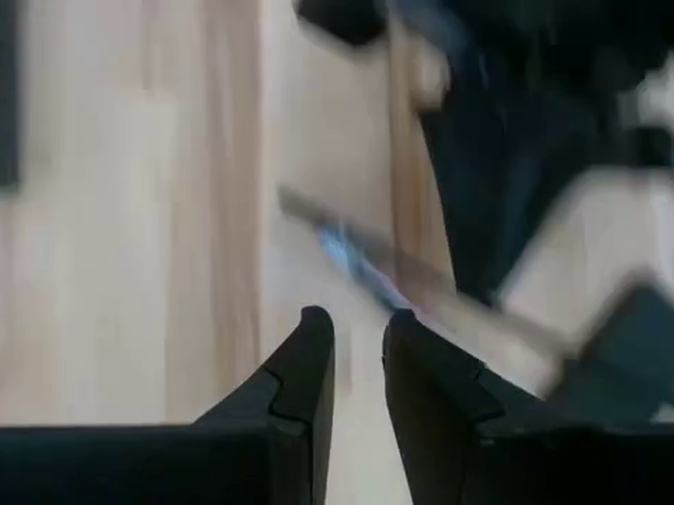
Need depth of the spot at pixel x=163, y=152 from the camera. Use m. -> 0.223 meters.
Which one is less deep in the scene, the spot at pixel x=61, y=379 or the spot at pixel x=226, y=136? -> The spot at pixel x=61, y=379.
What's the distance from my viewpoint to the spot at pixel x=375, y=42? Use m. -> 0.161 meters.
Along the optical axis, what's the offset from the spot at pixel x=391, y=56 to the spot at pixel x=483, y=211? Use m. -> -0.088 meters.
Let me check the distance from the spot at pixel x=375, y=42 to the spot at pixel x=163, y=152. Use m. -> 0.120 meters.
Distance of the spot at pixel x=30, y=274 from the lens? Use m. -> 0.204 meters.
